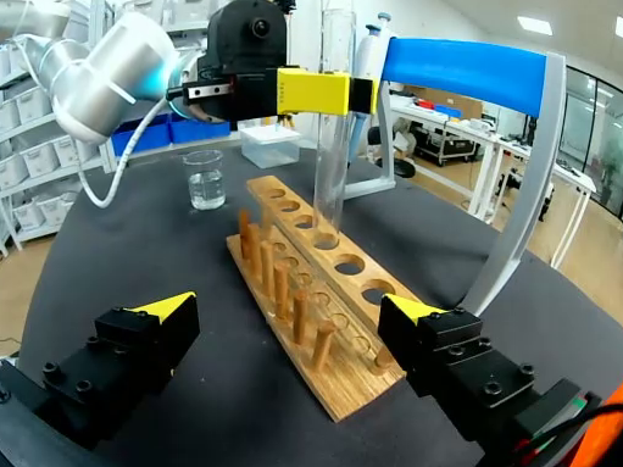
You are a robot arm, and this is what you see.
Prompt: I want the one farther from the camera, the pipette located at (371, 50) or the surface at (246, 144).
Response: the surface at (246, 144)

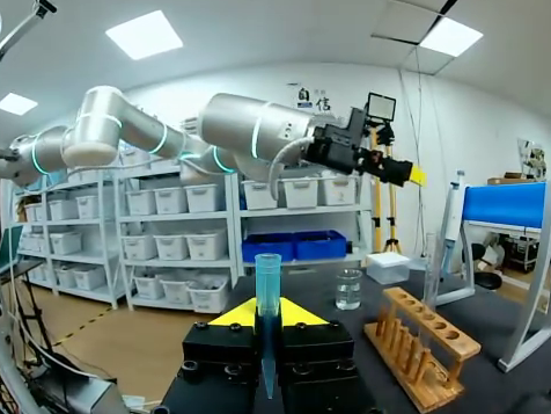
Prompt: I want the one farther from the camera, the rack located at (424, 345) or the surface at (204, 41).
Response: the surface at (204, 41)

